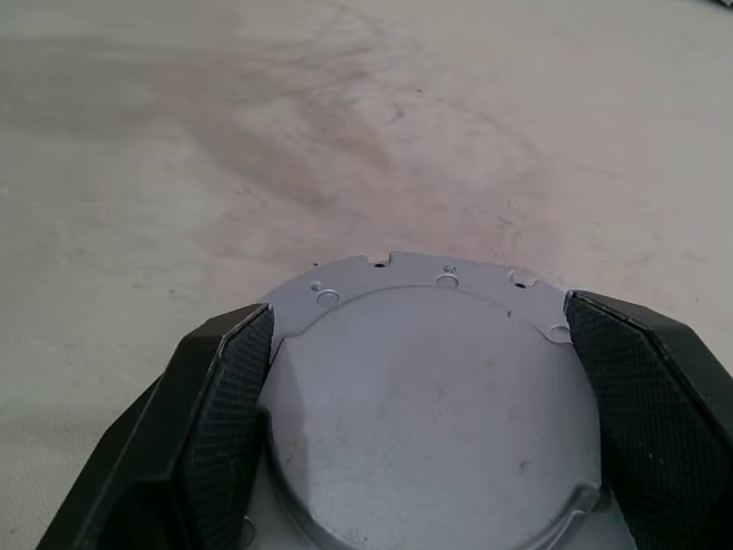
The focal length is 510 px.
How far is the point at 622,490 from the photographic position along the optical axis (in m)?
0.078

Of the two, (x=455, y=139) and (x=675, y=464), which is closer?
(x=675, y=464)

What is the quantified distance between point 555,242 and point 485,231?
0.082 ft

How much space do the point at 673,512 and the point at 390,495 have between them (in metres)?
0.038

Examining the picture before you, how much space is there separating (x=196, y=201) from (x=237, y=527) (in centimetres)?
11.2

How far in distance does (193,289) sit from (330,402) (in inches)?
2.62

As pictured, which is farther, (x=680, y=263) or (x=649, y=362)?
(x=680, y=263)

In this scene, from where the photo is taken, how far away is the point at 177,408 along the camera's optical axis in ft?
0.207

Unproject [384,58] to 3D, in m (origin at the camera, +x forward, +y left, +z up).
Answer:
(0.258, -0.009, 0.110)

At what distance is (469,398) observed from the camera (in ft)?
0.290

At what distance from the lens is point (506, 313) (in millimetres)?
104

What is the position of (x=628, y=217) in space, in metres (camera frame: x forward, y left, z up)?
(0.192, -0.099, 0.022)

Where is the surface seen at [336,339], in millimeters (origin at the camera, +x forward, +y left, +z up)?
(98, 6, -12)

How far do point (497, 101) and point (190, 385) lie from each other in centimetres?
22.1

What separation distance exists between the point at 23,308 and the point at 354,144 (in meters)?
0.124

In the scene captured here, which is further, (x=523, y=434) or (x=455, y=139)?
(x=455, y=139)

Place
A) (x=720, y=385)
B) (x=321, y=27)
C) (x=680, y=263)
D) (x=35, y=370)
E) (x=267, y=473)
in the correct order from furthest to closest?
(x=321, y=27)
(x=680, y=263)
(x=35, y=370)
(x=267, y=473)
(x=720, y=385)

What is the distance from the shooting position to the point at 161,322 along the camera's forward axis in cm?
12.8

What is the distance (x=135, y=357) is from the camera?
0.120 meters

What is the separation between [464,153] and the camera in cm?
20.7

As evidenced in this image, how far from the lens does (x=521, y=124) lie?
23.3cm

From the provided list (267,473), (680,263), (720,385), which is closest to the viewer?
(720,385)

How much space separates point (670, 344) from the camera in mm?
70
